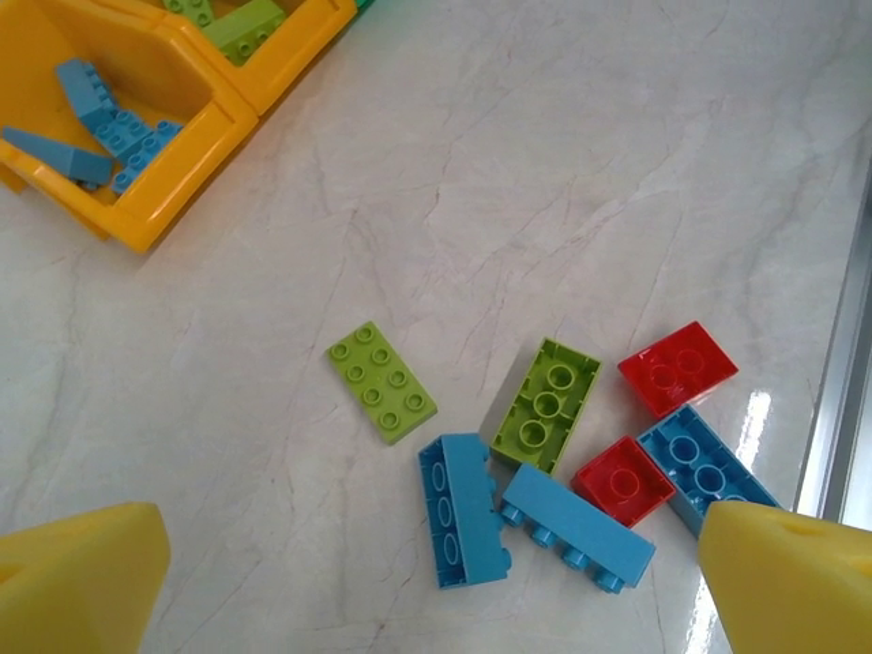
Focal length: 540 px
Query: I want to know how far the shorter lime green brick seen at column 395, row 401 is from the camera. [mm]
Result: Approx. 278 mm.
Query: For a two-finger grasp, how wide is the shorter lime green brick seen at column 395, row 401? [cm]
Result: Approx. 3.1 cm.
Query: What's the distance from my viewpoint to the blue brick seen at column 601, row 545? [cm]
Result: Approx. 22.0 cm.
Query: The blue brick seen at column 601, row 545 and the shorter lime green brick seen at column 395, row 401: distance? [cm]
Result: Approx. 11.8 cm.
